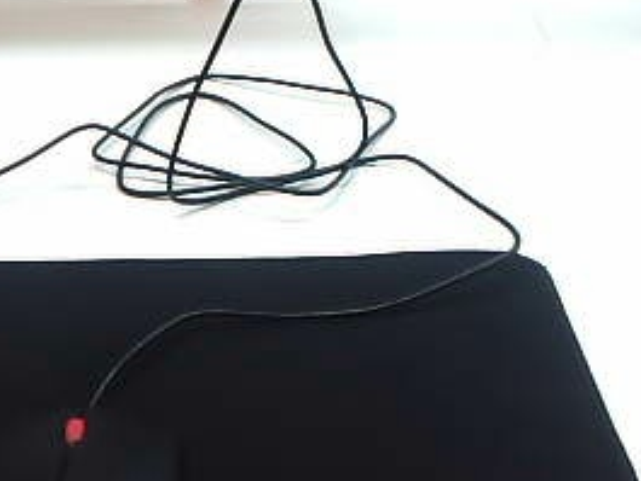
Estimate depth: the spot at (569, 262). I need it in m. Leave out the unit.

0.429

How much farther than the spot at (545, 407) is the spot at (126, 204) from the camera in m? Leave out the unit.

0.113

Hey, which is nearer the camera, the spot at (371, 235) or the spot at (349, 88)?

spot at (371, 235)

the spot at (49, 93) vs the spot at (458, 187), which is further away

spot at (49, 93)

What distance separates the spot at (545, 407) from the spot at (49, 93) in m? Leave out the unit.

0.328

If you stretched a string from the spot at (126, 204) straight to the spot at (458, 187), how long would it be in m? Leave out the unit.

0.143

